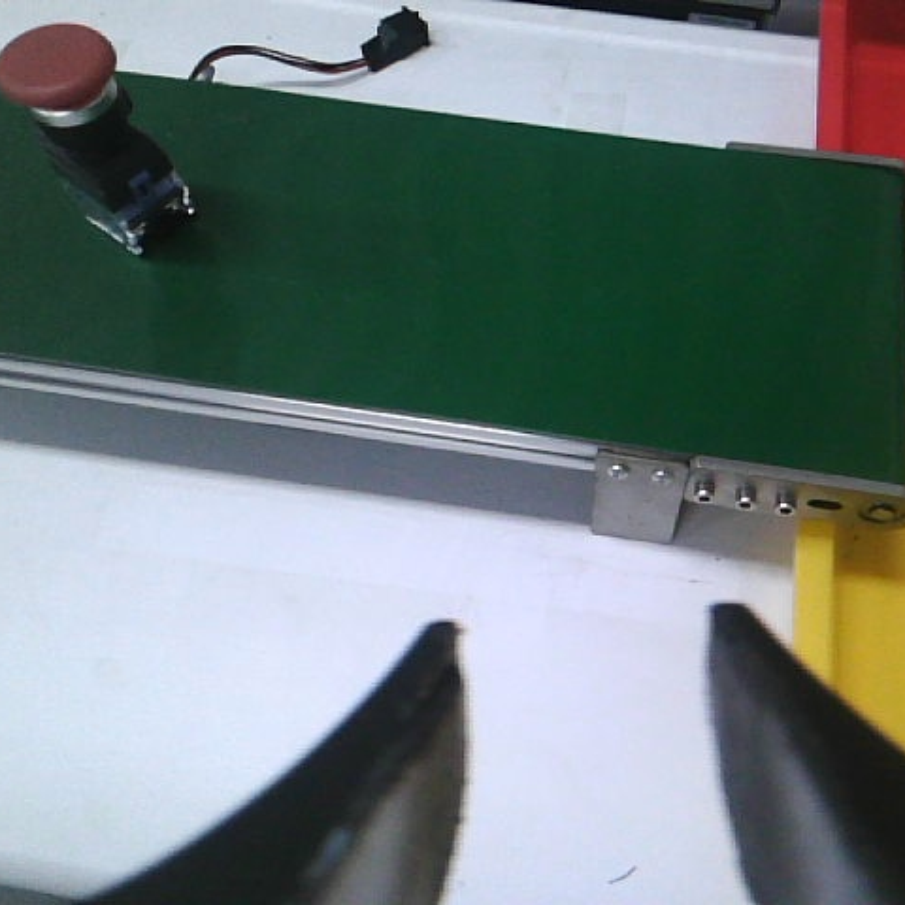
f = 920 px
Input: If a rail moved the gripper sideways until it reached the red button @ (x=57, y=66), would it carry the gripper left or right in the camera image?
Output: left
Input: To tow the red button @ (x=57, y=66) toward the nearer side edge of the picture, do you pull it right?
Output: no
